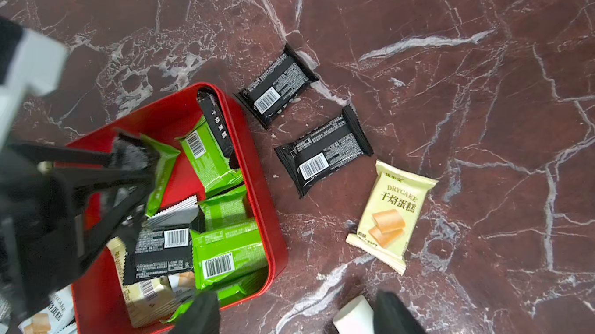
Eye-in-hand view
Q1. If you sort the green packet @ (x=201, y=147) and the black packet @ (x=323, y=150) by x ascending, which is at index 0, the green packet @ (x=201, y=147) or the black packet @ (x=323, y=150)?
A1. The green packet

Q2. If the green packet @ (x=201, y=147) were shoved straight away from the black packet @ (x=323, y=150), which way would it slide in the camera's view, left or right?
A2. Left

